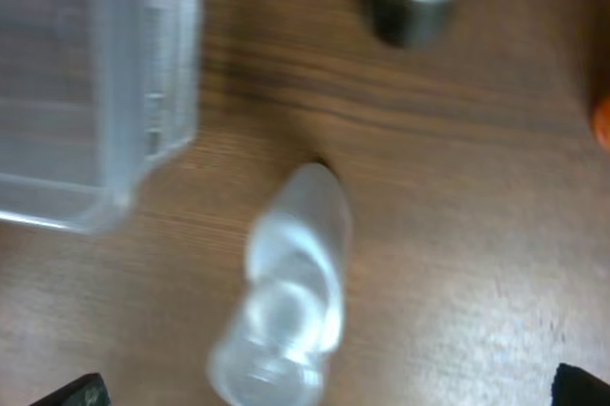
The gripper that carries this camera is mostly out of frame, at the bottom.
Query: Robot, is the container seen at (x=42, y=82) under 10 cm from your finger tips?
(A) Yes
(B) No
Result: B
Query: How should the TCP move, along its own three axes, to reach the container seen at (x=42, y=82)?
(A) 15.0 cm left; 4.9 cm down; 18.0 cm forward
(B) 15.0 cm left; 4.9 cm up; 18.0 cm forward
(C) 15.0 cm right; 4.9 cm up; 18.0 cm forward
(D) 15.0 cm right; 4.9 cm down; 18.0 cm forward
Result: B
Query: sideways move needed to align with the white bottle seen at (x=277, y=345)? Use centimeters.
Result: 1.1 cm left
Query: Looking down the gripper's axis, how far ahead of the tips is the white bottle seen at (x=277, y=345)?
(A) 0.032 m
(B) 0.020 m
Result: A
